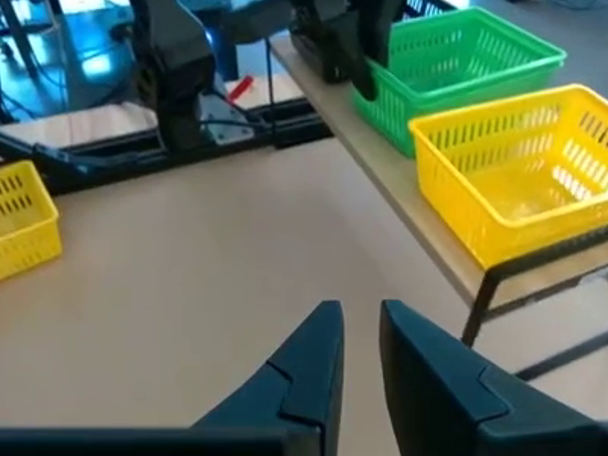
Which object, the surface at x=389, y=82 or the surface at x=225, y=209, has more distance to the camera?
the surface at x=225, y=209
From the camera, how far is the surface at x=87, y=347? In metres, please.
0.459m
Need depth of the surface at x=35, y=294 from the camera. In metres, please.
0.509m
